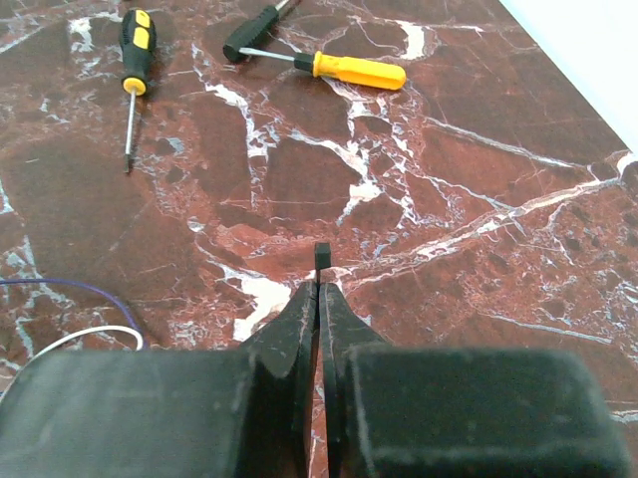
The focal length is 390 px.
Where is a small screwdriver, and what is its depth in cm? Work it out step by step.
Location: (346, 69)
Edges: (240, 49), (405, 79)
Span in pixels = √((405 − 240)² + (79 − 49)²) = 168 px
Real span ≈ 13.1 cm
Distance = focal length × real span / span in pixels = 390 × 13.1 / 168 = 30.4 cm
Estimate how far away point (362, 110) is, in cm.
29.7
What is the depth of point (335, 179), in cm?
25.8
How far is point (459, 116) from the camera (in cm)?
30.3
